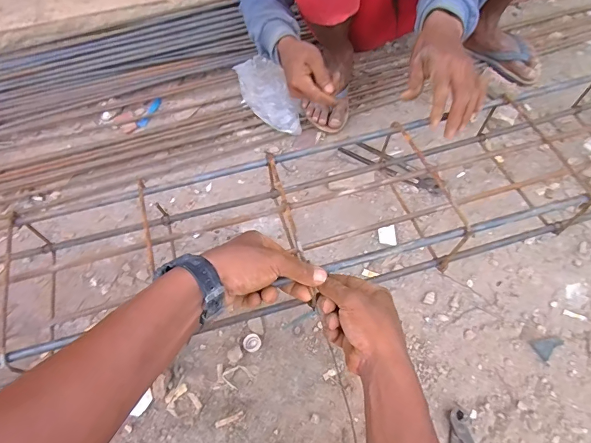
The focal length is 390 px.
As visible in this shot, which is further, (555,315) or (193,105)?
(193,105)

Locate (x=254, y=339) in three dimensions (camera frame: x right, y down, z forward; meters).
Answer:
(-0.071, 0.202, 0.671)

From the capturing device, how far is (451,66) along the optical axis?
511mm

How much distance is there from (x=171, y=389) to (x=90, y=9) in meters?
1.029

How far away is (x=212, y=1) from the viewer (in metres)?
1.105

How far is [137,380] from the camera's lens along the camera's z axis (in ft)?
0.986

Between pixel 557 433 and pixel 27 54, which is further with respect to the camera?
pixel 27 54

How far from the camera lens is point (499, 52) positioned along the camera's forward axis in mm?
934

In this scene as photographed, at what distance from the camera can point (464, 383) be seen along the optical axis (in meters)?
0.619

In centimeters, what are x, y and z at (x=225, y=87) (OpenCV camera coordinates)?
(-17.7, -33.8, 98.5)

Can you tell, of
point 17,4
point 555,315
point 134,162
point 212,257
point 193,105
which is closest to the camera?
point 212,257

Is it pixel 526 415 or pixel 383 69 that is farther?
pixel 383 69

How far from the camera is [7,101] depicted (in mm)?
941

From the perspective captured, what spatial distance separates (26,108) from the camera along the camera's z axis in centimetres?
94.2

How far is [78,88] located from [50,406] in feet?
3.054

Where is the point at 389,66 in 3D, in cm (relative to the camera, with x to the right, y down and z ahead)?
(23.5, -38.9, 98.1)

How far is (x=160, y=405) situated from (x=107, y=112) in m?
0.690

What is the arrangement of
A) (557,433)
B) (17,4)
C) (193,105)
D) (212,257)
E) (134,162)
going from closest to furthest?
(212,257)
(557,433)
(134,162)
(193,105)
(17,4)

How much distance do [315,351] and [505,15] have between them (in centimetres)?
105.1

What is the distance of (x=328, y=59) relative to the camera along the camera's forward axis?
903mm

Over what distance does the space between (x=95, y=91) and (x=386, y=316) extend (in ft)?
3.024

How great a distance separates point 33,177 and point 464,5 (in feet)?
2.947

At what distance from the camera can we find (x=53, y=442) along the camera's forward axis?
25.5cm
